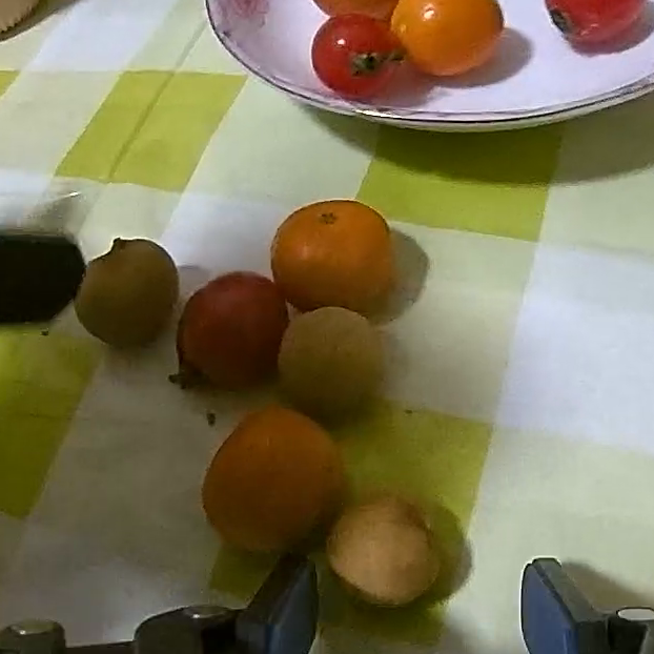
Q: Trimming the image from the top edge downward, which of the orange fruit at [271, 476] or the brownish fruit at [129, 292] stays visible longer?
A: the orange fruit
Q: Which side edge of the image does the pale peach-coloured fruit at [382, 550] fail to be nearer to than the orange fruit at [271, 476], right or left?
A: left
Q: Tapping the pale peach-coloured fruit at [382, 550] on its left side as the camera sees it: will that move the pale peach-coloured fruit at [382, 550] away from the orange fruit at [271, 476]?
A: yes
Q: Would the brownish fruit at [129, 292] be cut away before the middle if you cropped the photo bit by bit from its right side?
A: no
